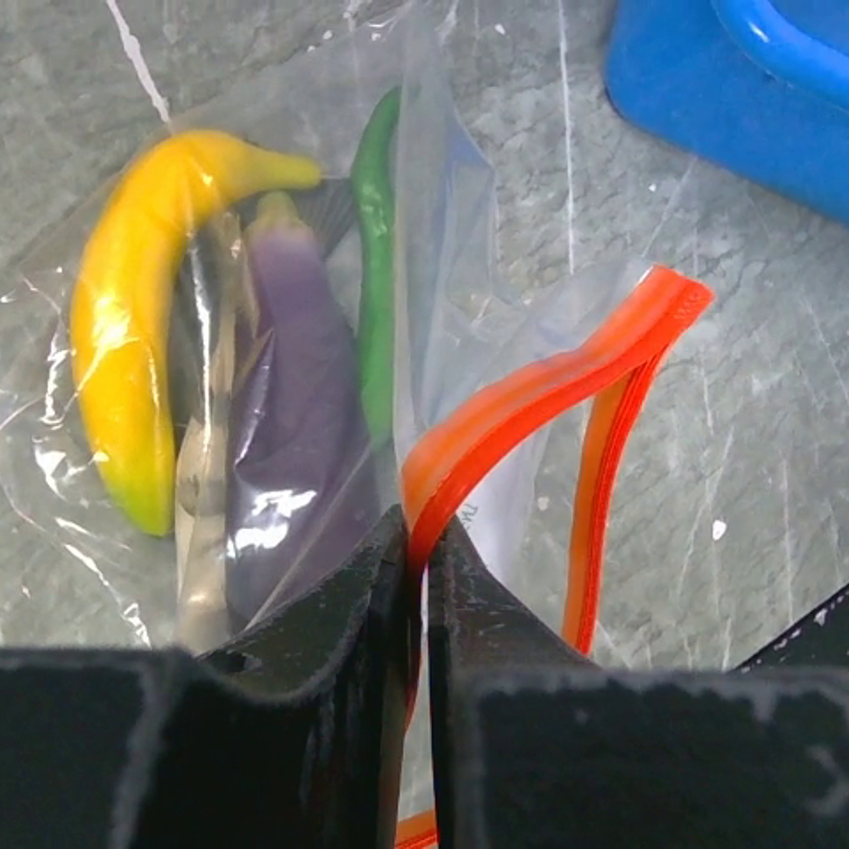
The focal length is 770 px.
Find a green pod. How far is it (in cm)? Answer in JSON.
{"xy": [374, 266], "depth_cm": 32.5}
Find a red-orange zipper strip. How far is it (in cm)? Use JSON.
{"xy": [554, 381], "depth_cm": 12.8}
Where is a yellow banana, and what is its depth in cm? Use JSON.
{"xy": [130, 336], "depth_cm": 26.2}
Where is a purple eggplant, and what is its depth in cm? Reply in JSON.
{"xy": [298, 416], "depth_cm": 30.0}
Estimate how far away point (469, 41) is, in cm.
35.3
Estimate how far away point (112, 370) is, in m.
0.26
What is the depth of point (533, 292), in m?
0.36
